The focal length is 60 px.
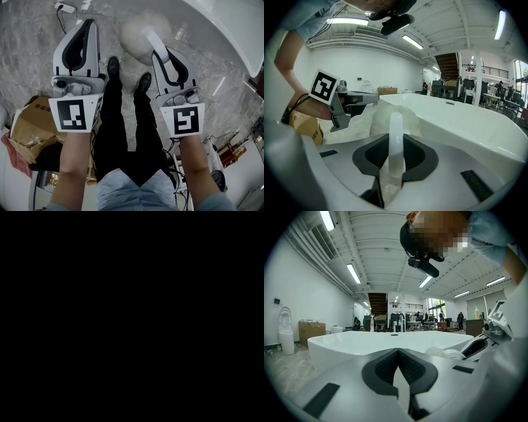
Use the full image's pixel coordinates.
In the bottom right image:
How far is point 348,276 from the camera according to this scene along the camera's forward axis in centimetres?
221.3

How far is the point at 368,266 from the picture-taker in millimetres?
1900

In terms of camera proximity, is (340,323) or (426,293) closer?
(340,323)

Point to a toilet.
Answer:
[284, 330]

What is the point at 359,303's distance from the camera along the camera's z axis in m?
5.039

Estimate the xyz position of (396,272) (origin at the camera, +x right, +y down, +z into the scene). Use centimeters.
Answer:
(-3.2, -194.6, 235.3)

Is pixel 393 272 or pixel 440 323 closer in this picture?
pixel 393 272

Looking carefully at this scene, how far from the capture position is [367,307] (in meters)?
5.448

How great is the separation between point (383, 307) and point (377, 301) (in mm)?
647

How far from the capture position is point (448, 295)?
3891 mm

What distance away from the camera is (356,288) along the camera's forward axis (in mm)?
3287

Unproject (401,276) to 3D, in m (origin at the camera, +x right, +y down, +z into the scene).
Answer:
(0.190, -1.834, 2.531)

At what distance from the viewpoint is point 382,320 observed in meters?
3.013

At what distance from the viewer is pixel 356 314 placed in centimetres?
477.3

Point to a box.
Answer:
(311, 330)

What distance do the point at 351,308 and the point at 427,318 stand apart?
5.626m

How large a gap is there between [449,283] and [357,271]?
4688 mm

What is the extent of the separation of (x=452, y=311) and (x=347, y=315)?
854.9 centimetres

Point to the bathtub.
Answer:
[367,344]

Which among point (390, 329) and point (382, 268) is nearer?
point (382, 268)
